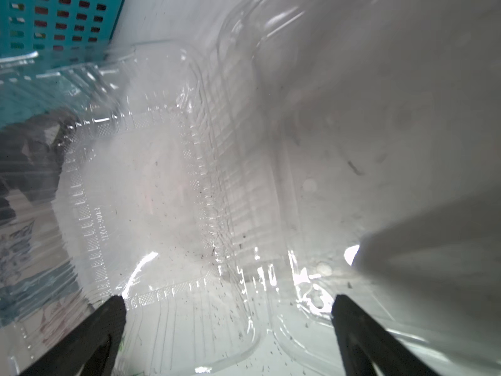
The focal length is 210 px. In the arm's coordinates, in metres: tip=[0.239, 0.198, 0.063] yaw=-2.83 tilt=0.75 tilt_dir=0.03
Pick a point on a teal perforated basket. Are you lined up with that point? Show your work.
Teal perforated basket: pixel (27, 25)
Where the gripper would land if lowered straight down: (285, 254)
Error right in the image ~ -0.197 m
Error up in the image ~ 0.143 m
Image right, in the arm's axes = (cos(yaw), sin(yaw)) = (cos(-2.83), sin(-2.83)) = (-0.952, -0.307)
Image up, in the arm's axes = (-sin(yaw), cos(yaw)) = (0.307, -0.952)
Move = error right * image right + error up * image up = -0.197 * (-0.952, -0.307) + 0.143 * (0.307, -0.952) = (0.231, -0.076) m
Goal = tip + move = (0.239, 0.198) + (0.231, -0.076) = (0.470, 0.122) m
Distance to move = sqrt(0.231**2 + (-0.076)**2) = 0.243 m
Lined up (within 0.02 m)? 0.243 >= 0.02, so no
